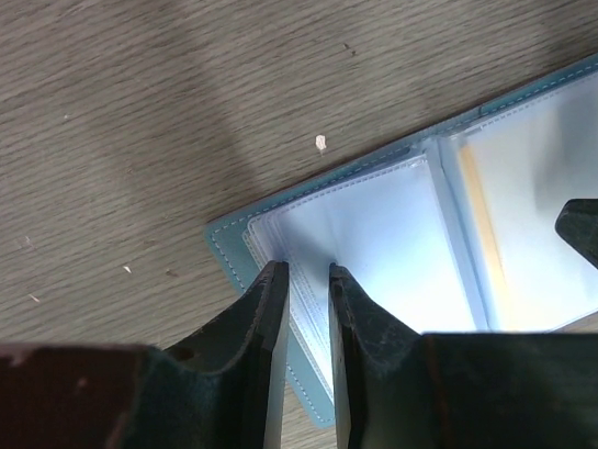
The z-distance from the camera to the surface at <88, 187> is 13.9cm.
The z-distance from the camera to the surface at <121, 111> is 13.1cm.
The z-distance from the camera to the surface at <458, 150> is 14.0cm.
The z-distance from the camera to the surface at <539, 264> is 15.8cm.
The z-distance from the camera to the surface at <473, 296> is 16.1cm.
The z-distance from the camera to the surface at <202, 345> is 7.7cm.
